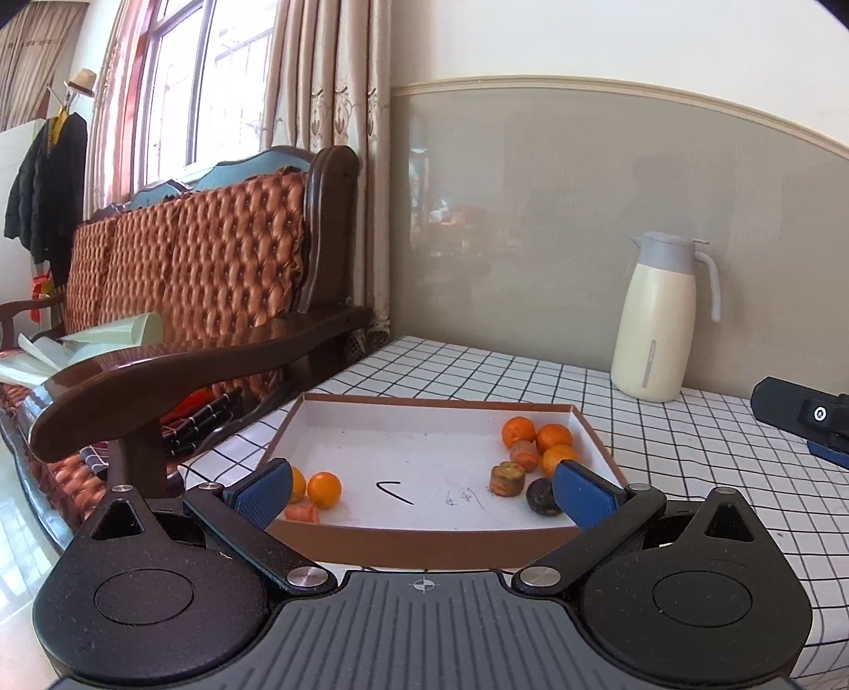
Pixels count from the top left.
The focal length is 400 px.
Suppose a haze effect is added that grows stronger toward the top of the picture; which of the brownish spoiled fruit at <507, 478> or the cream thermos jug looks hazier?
the cream thermos jug
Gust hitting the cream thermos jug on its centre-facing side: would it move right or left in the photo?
right
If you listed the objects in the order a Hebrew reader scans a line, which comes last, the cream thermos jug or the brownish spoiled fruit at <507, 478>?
the brownish spoiled fruit
